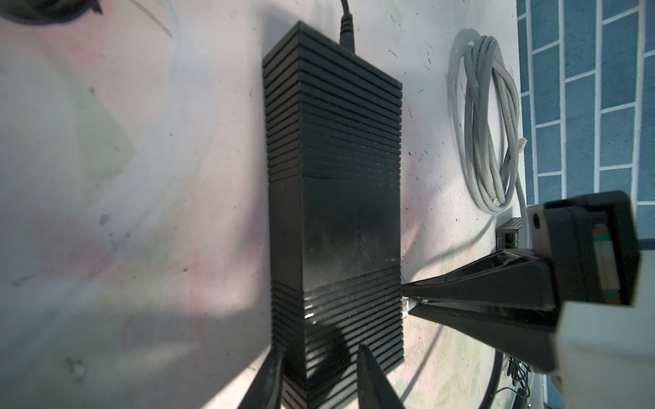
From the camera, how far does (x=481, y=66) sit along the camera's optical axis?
242 millimetres

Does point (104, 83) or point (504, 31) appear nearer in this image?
point (104, 83)

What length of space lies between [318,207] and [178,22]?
79 mm

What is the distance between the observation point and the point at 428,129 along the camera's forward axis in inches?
7.73

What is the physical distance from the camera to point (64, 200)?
6.5 centimetres

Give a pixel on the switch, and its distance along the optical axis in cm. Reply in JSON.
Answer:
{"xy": [333, 212], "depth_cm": 9.6}

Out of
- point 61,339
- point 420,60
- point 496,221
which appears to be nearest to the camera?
point 61,339

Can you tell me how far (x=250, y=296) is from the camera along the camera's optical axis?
99 mm

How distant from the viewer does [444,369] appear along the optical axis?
0.225 m

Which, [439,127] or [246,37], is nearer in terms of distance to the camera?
[246,37]

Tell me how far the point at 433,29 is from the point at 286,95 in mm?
191

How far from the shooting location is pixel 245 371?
9.9 cm

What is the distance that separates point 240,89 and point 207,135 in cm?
2.4

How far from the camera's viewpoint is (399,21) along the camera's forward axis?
0.166 meters

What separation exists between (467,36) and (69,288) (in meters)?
0.360

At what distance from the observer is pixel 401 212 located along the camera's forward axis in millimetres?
172

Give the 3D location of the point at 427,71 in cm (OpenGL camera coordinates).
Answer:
(9.2, 11.9, -19.4)

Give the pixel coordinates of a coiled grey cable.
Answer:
(489, 135)

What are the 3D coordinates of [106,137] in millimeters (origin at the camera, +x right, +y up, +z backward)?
(-65, 24, -70)
